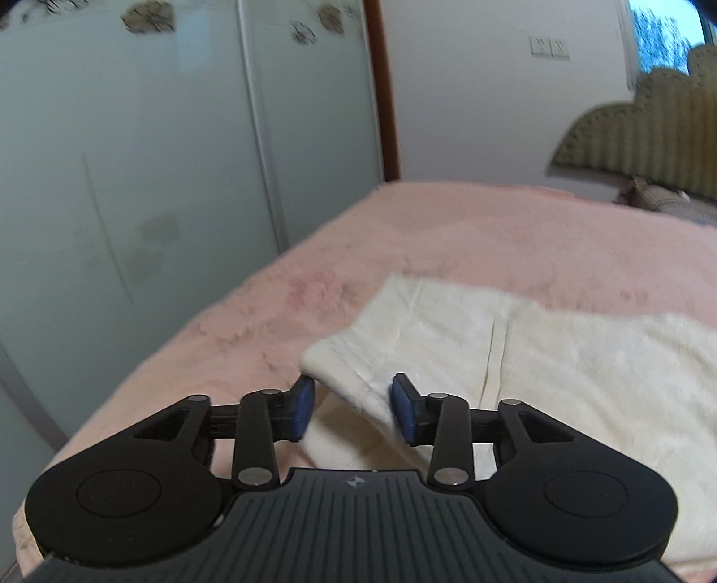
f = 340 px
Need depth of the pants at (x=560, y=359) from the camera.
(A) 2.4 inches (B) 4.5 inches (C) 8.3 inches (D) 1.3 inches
(C)
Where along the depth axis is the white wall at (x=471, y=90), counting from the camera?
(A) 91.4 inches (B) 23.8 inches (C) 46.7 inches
(C)
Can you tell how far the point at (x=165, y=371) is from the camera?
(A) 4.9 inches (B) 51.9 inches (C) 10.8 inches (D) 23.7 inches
(C)
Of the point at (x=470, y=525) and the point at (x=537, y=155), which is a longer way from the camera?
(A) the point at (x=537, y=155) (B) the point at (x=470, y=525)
(A)
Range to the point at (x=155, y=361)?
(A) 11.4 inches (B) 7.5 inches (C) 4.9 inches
(A)
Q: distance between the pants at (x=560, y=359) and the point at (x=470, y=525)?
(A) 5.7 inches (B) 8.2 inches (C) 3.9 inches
(B)
